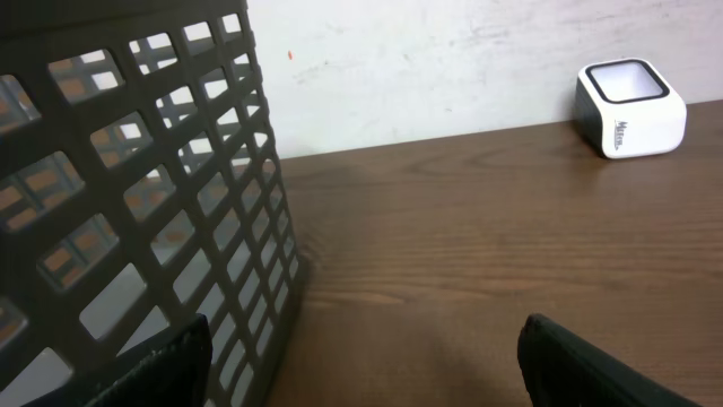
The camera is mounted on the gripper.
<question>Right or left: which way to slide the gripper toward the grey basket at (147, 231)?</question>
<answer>Left</answer>
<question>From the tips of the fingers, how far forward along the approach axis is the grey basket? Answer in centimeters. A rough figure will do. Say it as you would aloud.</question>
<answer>Five centimetres</answer>
